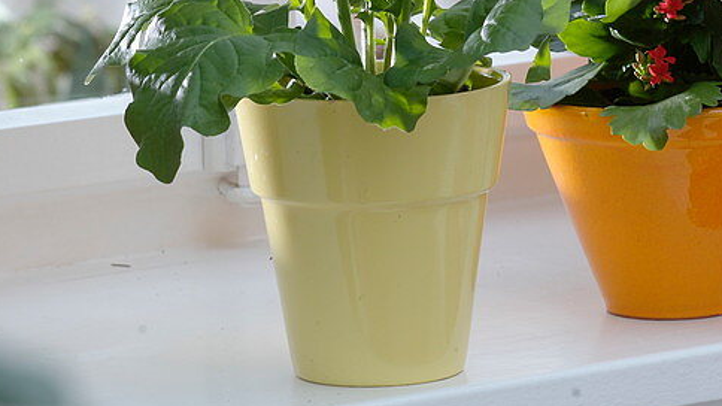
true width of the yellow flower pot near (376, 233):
11 centimetres.
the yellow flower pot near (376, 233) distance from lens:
125 centimetres.
